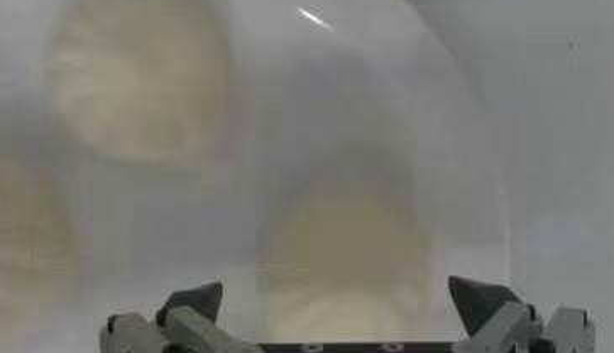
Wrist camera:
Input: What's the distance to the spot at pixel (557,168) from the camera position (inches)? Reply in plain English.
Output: Along the camera's viewing axis, the spot at pixel (557,168) is 11.8 inches out.
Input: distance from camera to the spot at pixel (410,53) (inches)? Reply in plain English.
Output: The estimated depth of the spot at pixel (410,53) from the camera is 10.5 inches.
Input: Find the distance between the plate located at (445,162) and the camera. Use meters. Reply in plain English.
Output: Relative to the camera, the plate located at (445,162) sits at a depth of 0.274 meters.
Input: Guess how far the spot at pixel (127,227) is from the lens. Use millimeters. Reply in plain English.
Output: Measured from the camera, the spot at pixel (127,227) is 260 millimeters away.
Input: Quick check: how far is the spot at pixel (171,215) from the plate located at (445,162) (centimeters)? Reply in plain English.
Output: A string stretched from the spot at pixel (171,215) to the plate located at (445,162) would measure 13.5 centimeters.
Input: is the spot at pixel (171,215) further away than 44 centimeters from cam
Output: nope
